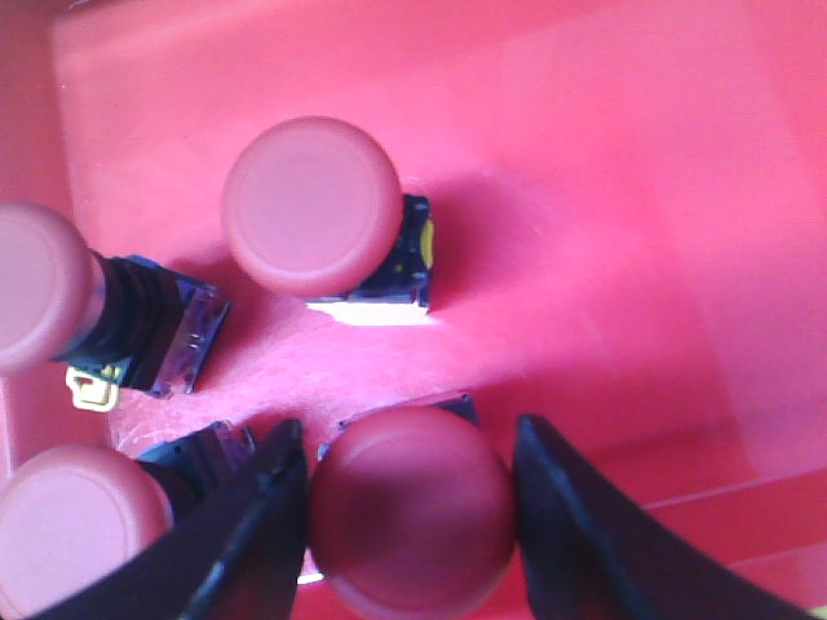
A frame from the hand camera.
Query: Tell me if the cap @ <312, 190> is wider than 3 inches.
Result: no
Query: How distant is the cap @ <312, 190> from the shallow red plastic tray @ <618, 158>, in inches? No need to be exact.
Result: 5 inches
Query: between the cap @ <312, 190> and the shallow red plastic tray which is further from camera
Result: the shallow red plastic tray
